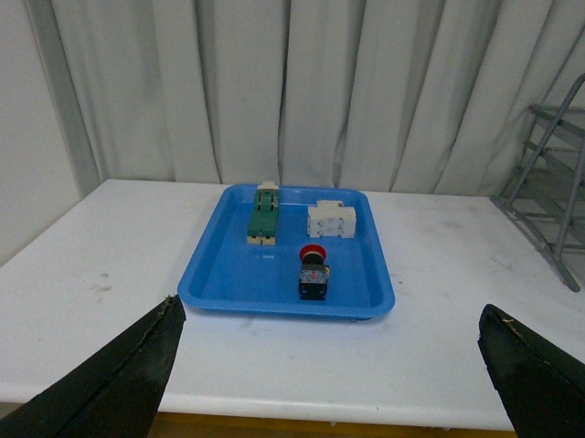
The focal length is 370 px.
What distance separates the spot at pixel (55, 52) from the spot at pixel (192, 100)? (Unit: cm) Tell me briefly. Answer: Around 23.0 cm, point to point.
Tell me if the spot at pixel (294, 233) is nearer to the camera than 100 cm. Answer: Yes
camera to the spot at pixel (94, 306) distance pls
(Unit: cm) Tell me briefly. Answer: 46.1 cm.
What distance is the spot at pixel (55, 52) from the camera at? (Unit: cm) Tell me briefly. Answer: Looks like 59.8 cm.
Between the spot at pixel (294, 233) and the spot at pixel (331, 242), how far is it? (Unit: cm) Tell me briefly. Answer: I get 6.4 cm.
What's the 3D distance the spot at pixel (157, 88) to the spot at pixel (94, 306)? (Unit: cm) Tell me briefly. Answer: ~39.1 cm
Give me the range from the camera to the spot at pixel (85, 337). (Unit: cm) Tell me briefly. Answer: About 41.9 cm from the camera.
